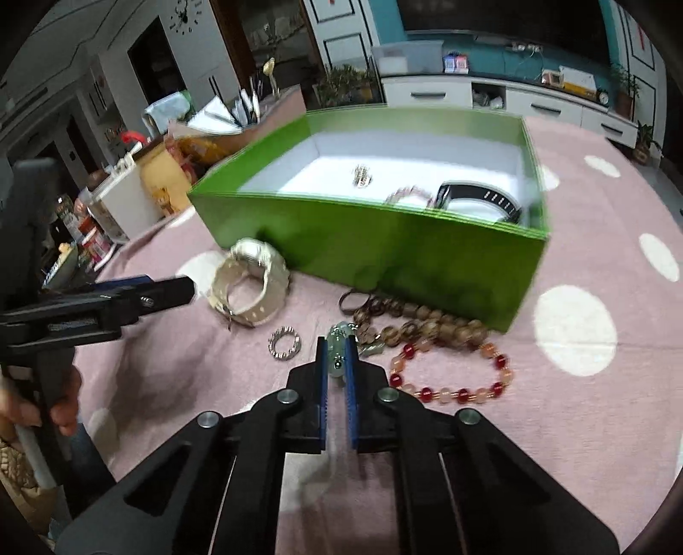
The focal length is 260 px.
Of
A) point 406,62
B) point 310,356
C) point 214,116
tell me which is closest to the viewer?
point 310,356

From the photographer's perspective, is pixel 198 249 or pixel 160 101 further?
pixel 160 101

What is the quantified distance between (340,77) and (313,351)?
2016 mm

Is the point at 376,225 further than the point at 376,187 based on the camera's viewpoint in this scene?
No

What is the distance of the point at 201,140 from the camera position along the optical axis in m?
0.403

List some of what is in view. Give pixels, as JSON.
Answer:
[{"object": "wooden bead strand", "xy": [427, 325]}, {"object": "pink polka-dot cloth", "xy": [576, 448]}, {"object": "small silver ring", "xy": [285, 343]}, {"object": "pale green jade-like pendant", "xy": [338, 342]}]

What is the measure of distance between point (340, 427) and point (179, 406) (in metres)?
0.119

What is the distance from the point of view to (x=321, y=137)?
0.327 metres

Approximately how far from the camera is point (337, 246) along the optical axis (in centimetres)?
15.2

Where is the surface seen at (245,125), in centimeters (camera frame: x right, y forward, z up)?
(-18.6, 44.1, 30.4)

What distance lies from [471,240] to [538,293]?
0.302 ft

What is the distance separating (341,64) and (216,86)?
1.414 metres

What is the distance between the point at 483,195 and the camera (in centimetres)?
19.1

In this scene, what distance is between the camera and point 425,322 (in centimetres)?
14.7

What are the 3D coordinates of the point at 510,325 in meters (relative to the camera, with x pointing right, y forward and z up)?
(0.096, 0.122, -0.027)

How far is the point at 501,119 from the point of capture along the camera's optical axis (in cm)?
19.1

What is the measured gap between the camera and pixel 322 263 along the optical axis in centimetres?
17.6

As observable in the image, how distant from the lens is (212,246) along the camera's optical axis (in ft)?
0.894
